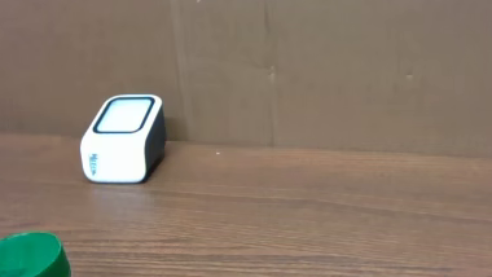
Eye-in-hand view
**So how far is the jar at column 17, row 267 from the white barcode scanner at column 124, row 139?**
Just about 0.290 m.

**Estimate the white barcode scanner at column 124, row 139's real width, not how big it looks in the image.**
Close to 0.109 m.

